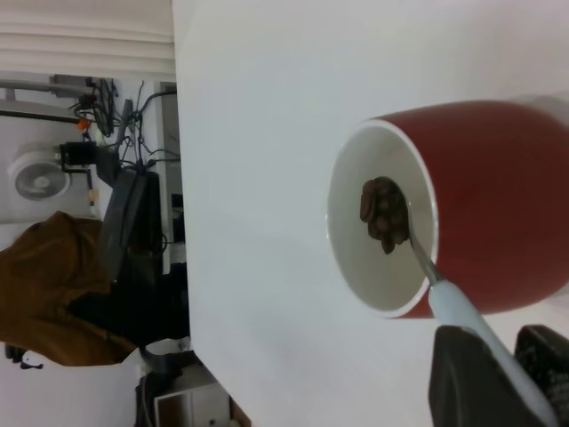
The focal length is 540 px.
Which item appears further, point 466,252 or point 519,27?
point 519,27

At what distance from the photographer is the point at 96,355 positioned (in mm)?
1932

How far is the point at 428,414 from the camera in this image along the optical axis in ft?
1.110

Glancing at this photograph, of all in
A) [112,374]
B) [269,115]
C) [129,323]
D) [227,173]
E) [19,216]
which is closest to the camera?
[269,115]

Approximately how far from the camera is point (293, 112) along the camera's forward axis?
452 mm

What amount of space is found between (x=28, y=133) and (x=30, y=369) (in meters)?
1.178

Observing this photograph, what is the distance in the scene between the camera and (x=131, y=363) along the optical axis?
2.968 metres

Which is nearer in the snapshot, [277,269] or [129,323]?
[277,269]

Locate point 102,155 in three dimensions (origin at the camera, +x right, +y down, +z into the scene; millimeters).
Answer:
(-582, -208, 1782)

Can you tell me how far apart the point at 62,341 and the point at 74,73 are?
1.408 meters

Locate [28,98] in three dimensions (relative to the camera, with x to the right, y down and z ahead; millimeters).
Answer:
(-840, -401, 1818)

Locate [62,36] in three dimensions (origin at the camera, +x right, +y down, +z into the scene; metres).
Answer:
(-0.272, -0.229, 0.684)

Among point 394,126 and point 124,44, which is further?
point 124,44

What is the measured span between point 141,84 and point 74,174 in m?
1.301

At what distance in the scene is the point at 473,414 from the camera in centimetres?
8.7

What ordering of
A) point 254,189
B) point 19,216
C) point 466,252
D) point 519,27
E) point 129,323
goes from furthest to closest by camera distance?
point 19,216, point 129,323, point 254,189, point 519,27, point 466,252

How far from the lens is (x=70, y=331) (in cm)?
190.8

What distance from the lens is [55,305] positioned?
193.5 centimetres

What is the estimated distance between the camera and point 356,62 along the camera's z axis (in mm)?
367

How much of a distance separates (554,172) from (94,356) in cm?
194.9

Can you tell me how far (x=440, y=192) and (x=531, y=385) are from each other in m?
0.085

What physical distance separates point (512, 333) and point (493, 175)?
11.3cm

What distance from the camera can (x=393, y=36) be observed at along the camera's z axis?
330 millimetres
